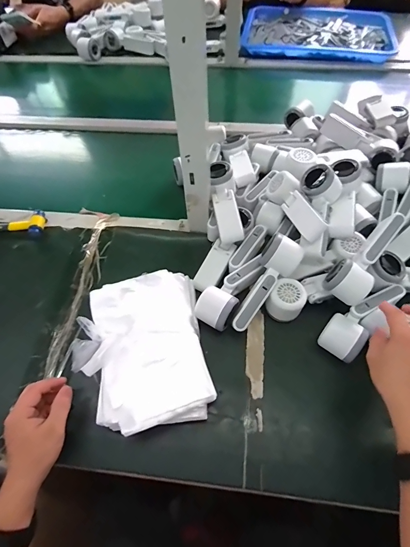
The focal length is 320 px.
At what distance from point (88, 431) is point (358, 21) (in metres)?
1.427

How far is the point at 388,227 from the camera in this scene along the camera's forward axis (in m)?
0.497

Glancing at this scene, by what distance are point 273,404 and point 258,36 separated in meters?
1.129

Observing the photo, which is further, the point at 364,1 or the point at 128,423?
the point at 364,1

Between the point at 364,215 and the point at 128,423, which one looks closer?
the point at 128,423

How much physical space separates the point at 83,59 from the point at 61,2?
0.328 metres

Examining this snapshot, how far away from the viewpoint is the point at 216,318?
0.482m

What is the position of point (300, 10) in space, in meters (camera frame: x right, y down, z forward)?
(0.337, -0.923, 1.121)

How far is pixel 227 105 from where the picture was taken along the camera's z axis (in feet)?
3.597

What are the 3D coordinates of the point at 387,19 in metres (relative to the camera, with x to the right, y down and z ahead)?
(0.597, -0.829, 1.044)

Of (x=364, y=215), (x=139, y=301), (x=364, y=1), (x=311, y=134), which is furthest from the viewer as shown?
(x=364, y=1)

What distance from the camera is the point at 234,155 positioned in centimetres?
68.2

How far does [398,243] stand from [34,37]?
133.7 centimetres

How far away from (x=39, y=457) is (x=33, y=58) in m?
1.274

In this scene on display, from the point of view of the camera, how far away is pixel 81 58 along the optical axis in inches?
40.61

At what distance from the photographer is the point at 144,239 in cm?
60.0

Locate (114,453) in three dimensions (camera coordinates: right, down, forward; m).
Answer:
(-0.124, 0.246, 0.436)

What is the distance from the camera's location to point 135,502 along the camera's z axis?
594mm

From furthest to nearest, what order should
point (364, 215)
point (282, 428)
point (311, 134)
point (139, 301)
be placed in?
point (311, 134) > point (364, 215) > point (139, 301) > point (282, 428)

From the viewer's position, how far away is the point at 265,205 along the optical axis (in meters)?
0.591

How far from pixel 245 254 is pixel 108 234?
27.2 centimetres

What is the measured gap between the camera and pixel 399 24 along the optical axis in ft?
4.238

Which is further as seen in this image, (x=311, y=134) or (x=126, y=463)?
(x=311, y=134)
